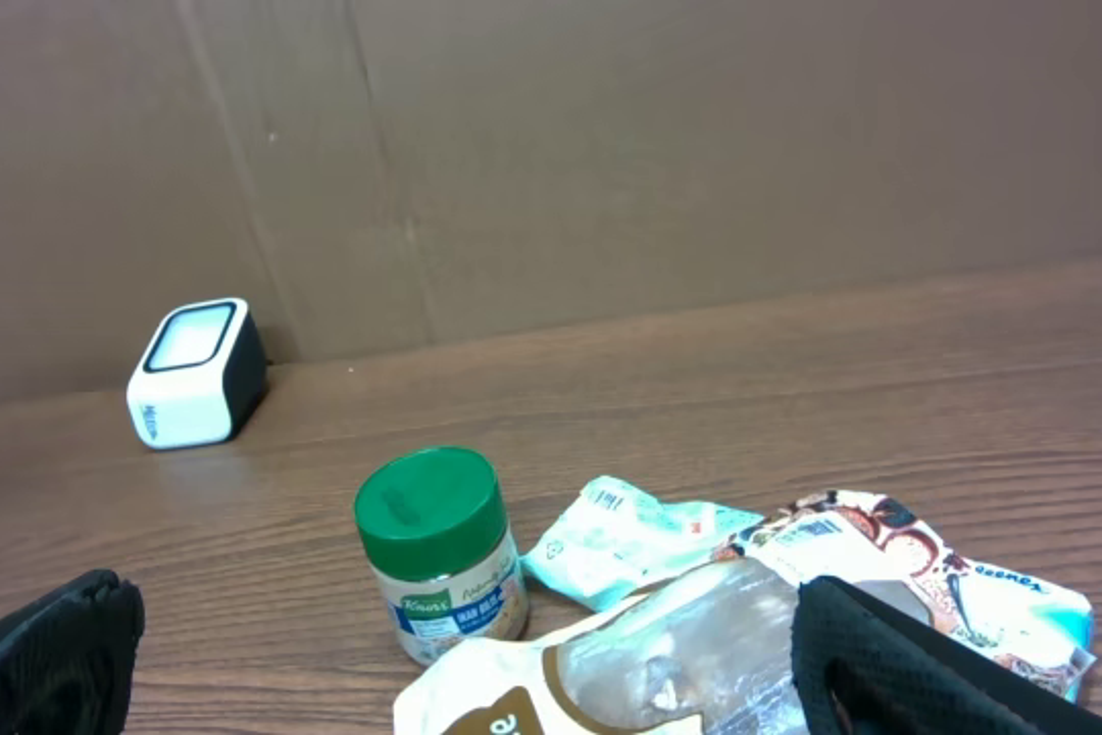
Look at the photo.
The real-world width of the white scanner is close to 11.8 cm.
The distance from the camera to the green-lidded jar is 27.0 cm.
In this image, the depth of the white scanner is roughly 54.9 cm.
Looking at the teal packet near (629, 540) and the patterned packet near (915, 562), the camera sits closer to the patterned packet.
